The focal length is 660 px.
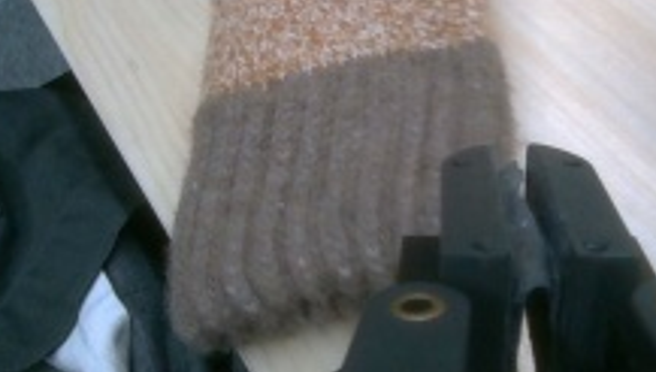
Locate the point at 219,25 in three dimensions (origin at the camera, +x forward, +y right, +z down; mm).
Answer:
(206, -32, -49)

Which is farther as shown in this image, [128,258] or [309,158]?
[128,258]

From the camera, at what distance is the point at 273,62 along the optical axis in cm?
18.9

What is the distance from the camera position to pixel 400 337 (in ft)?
0.222

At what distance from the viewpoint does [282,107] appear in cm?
17.8

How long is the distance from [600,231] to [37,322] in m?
0.265

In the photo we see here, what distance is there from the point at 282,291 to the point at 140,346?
0.153 metres

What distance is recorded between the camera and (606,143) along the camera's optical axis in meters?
0.158

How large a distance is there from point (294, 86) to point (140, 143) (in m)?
0.051

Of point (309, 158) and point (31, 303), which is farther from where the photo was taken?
point (31, 303)

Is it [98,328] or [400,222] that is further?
[98,328]

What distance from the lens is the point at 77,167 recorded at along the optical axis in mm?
329

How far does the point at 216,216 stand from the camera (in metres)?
0.162

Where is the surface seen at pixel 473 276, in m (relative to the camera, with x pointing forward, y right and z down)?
(0.076, 0.017, 0.011)

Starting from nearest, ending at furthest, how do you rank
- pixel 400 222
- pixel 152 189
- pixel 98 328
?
pixel 400 222 → pixel 152 189 → pixel 98 328

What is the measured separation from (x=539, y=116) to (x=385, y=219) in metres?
0.053

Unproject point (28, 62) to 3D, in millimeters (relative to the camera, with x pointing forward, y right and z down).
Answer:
(1169, -481, -205)

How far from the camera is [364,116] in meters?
0.170

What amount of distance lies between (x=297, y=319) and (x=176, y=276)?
0.029m

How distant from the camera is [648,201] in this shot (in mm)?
148

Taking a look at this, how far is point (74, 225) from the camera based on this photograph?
31.1 centimetres

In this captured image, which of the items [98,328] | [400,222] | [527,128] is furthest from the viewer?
[98,328]

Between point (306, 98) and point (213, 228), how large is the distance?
4.3cm
